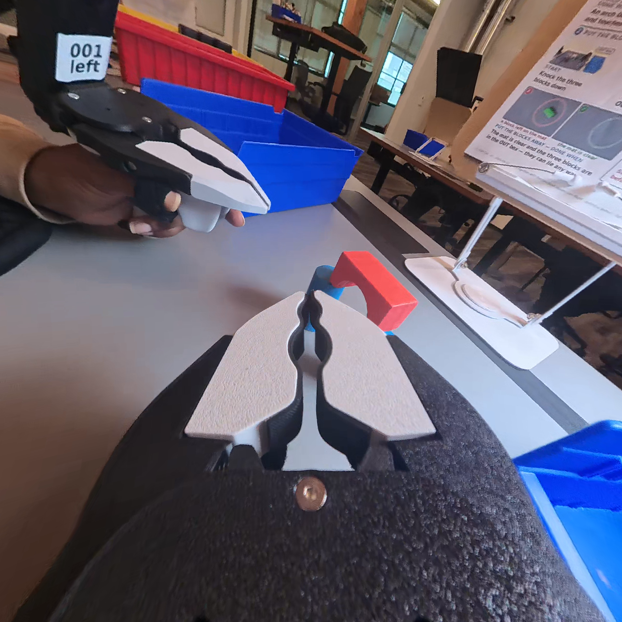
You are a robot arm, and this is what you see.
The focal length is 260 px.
Compared with the point at [177, 170], the point at [181, 314] is farther from the lens by 4.9 cm.
The point at [198, 418] has a depth from the camera of 6.8 cm.
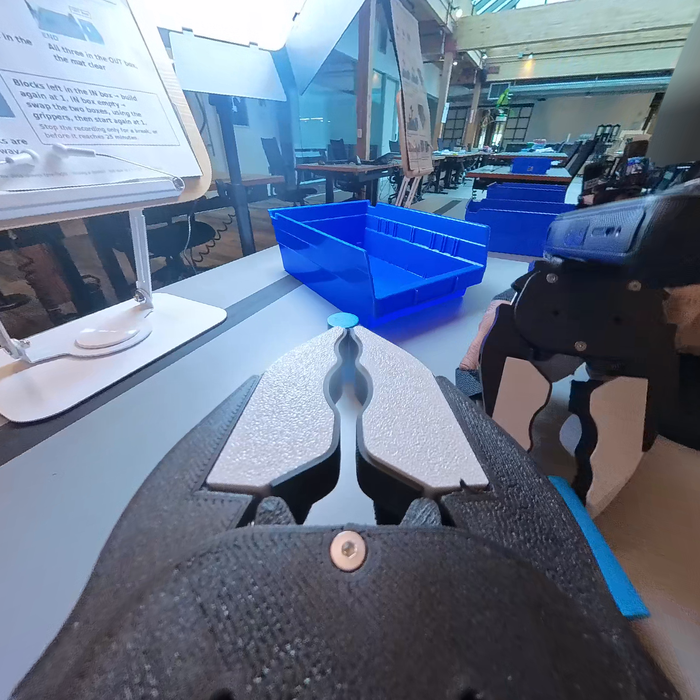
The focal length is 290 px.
Compared with the point at [125, 228], the point at [651, 57] is farther from the lens by 357.4 cm.
The point at [287, 9] has a depth from the camera of 44.0 cm.
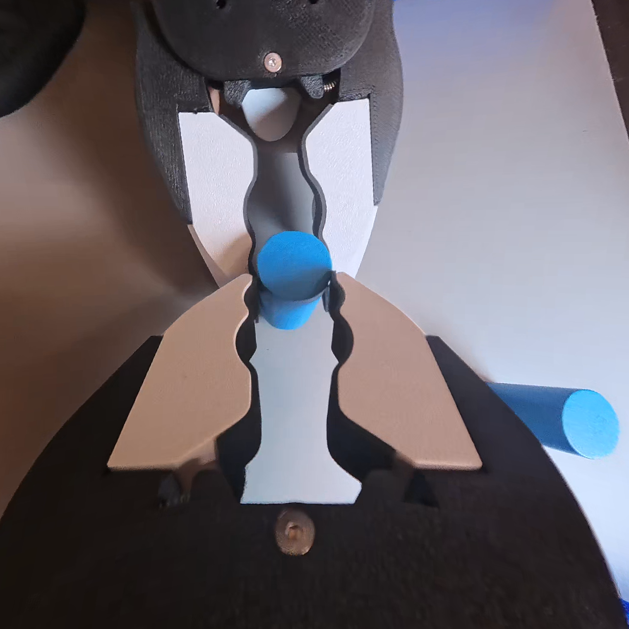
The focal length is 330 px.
Compared with the point at [81, 467], the point at [190, 372] is farther from the lens by 2.1 cm.
The point at [20, 153] has a depth from the camera of 17.3 cm.
